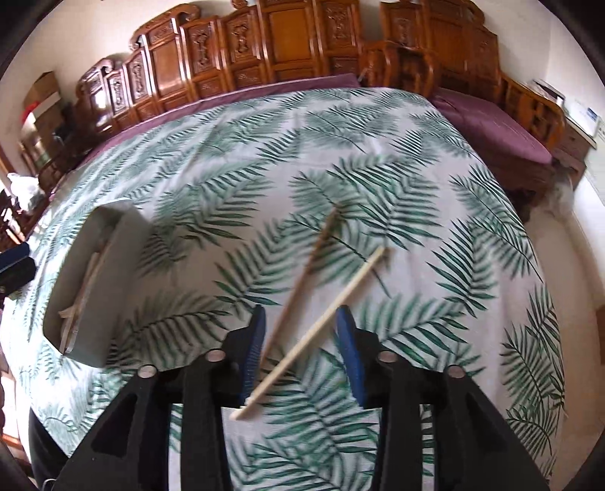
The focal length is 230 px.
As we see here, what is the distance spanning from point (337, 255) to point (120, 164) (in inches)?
23.69

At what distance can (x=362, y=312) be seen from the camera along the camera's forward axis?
0.585 feet

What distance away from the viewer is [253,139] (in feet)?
1.15

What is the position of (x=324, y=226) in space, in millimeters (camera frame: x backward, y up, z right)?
(-230, 29, 23)

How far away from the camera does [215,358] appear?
7.6 cm

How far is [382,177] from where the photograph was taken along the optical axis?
0.26 m

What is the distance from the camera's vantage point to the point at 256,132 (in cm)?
36.6

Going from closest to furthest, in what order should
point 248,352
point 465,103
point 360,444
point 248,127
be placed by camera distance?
1. point 248,352
2. point 360,444
3. point 248,127
4. point 465,103

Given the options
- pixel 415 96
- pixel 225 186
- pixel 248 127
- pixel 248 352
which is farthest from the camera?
pixel 415 96

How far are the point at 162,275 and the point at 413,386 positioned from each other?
0.25 metres

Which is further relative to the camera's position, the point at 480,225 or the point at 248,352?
the point at 480,225

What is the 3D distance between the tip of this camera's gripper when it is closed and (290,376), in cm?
6.2

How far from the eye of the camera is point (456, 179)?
0.25 meters

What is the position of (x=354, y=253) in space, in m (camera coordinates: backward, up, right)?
(-0.209, 0.001, 0.049)

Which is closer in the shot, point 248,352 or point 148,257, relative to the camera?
point 248,352

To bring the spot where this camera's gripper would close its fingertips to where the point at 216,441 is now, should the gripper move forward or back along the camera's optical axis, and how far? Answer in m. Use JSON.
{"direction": "back", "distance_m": 0.086}

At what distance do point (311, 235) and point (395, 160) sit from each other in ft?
0.56

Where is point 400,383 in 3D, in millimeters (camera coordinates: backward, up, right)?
(-64, -43, 33)

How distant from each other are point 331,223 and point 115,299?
0.25 meters

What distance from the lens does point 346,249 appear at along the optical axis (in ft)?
0.70

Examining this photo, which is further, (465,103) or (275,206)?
(465,103)

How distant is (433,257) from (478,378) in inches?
4.79

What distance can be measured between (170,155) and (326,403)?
48.1 cm

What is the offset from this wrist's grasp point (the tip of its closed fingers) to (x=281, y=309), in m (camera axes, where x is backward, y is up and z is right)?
(-0.059, -0.008, -0.017)

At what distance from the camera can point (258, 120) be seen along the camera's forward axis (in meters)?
0.40

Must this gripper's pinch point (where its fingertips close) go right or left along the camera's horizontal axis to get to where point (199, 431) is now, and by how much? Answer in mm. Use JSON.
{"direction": "left", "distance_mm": 29}

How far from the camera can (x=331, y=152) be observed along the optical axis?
30.2 centimetres
